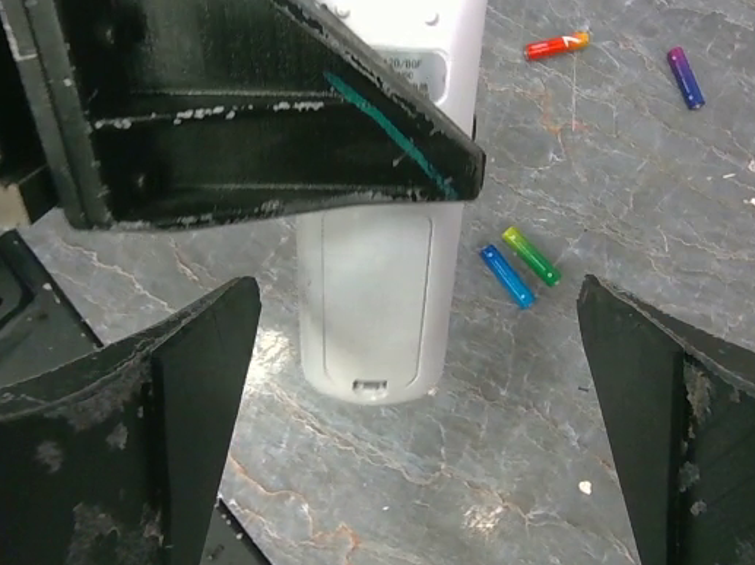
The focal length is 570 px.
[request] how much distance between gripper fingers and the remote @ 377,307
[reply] About 14 millimetres
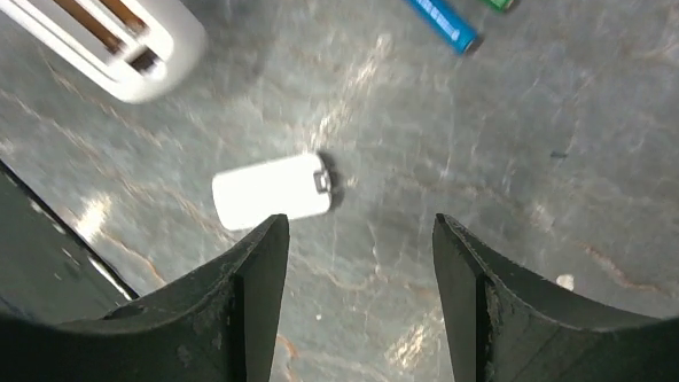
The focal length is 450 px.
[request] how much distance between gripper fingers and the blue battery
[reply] About 90 millimetres
